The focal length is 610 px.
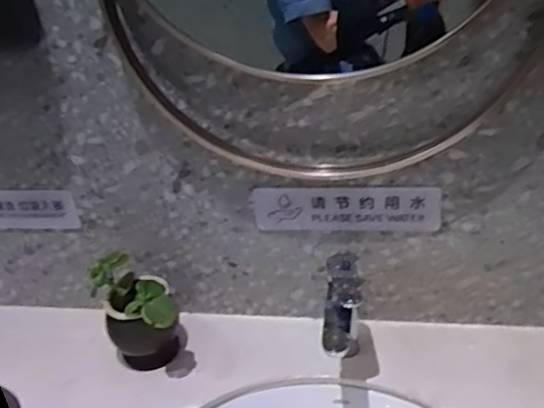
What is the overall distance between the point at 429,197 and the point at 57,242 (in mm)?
648

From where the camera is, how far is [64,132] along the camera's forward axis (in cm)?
96.3

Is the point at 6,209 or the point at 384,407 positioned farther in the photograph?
the point at 6,209

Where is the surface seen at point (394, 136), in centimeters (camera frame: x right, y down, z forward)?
(17.8, -9.9, 88.7)

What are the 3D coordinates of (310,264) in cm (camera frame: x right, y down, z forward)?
(6.4, 10.1, 102.7)

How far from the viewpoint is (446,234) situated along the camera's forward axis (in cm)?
94.8

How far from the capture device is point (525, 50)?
2.563 ft

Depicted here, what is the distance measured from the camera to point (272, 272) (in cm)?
105.1

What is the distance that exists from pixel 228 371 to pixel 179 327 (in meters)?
0.115

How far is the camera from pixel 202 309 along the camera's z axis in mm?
1108

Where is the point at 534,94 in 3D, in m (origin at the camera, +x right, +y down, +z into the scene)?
(0.351, -0.147, 0.818)

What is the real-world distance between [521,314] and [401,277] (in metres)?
0.201

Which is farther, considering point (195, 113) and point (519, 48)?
point (195, 113)

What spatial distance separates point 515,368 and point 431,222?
0.866 ft

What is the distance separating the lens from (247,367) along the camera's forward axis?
3.305 feet

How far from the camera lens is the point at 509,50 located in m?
0.786

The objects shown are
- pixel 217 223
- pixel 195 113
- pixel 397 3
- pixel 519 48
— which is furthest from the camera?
pixel 397 3

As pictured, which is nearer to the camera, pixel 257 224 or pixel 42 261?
pixel 257 224

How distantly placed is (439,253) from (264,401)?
1.217ft

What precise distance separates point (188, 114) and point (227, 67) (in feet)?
0.365

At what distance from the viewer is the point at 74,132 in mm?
957

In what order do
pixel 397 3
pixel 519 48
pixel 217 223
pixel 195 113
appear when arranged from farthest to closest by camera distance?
pixel 397 3, pixel 217 223, pixel 195 113, pixel 519 48

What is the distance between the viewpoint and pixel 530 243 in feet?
3.059
